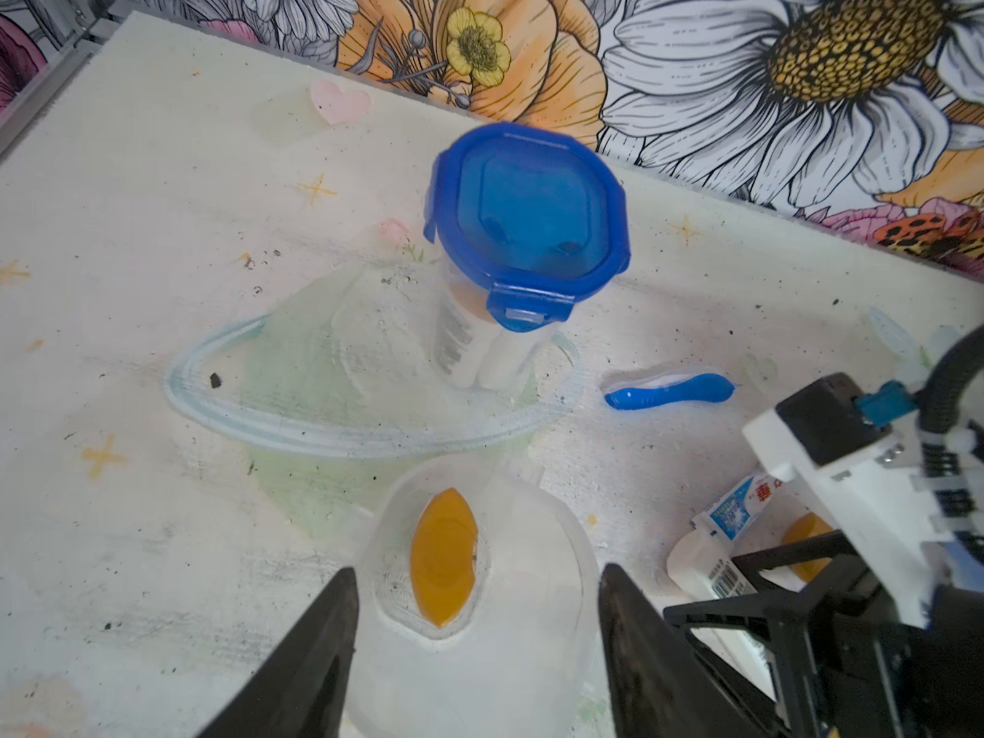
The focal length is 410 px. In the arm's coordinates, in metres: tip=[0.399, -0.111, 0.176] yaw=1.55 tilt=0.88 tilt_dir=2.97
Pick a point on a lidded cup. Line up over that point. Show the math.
Lidded cup: at (529, 224)
Where the gripper would land: (434, 561)
Gap right in the picture ≈ 0.024 m
Gap up in the picture ≈ 0.123 m
Picture right, in the arm's axes = (cos(yaw), sin(yaw)) = (cos(1.55), sin(1.55)) = (0.021, 1.000)
Picture up, in the arm's axes = (-sin(yaw), cos(yaw)) = (-1.000, 0.021)
Move = gap right × picture right + gap up × picture up = 0.024 × (0.021, 1.000) + 0.123 × (-1.000, 0.021) = (-0.122, 0.027) m
Goal = tip + move = (0.399, -0.111) + (-0.122, 0.027) = (0.277, -0.084) m
Length of the move = √((-0.122)² + 0.027²) = 0.125 m
Lined up to begin with (within 0.02 m)? 0.125 ≥ 0.02, so no
